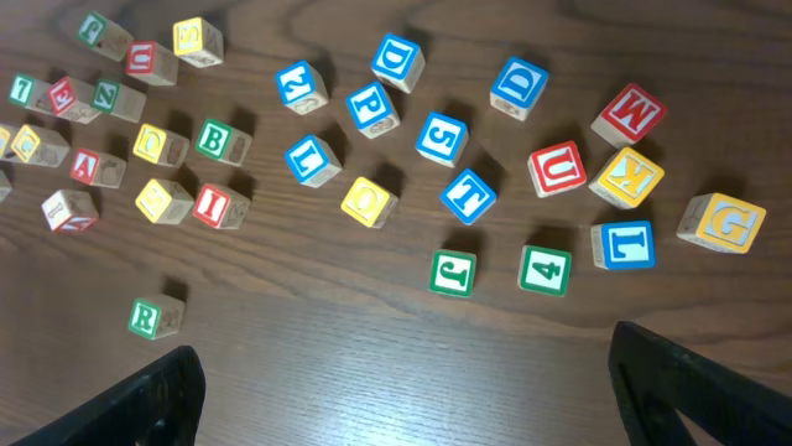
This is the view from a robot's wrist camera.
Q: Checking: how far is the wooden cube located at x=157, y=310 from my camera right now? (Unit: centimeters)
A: 35.1 centimeters
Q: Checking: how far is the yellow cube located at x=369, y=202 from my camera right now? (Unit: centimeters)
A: 30.7 centimeters
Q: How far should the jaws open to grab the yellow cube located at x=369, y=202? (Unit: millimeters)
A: 34 millimeters
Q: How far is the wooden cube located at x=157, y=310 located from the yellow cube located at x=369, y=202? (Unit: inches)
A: 8.5 inches
